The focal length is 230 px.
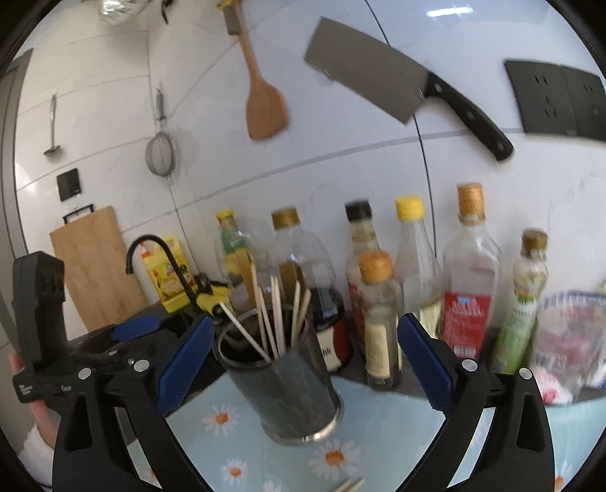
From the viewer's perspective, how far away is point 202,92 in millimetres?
419

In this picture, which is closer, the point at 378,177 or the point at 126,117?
the point at 378,177

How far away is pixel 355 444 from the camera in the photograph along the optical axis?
205 millimetres

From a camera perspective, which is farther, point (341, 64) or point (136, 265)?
point (136, 265)

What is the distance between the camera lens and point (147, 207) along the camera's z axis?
0.668 m

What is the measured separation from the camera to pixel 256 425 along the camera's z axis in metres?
0.262

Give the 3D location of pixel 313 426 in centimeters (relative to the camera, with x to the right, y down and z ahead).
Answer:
(1.3, 20.6, 21.9)

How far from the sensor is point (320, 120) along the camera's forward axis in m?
0.295

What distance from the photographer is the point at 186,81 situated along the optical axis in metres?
0.440

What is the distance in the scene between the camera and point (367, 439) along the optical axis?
206 mm

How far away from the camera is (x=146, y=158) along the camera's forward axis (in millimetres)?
575

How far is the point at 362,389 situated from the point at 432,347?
0.266 m

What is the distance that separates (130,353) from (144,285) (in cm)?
69.2

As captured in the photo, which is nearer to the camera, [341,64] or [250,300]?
[341,64]

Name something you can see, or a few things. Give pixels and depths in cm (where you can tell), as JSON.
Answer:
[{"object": "cleaver", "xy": [397, 87], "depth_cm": 20.6}, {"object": "cutting board", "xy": [95, 265]}]

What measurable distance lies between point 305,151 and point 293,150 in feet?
0.079

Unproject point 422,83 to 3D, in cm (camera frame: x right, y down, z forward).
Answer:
(13.3, -18.7, 18.2)

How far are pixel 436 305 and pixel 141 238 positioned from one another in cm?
65.2
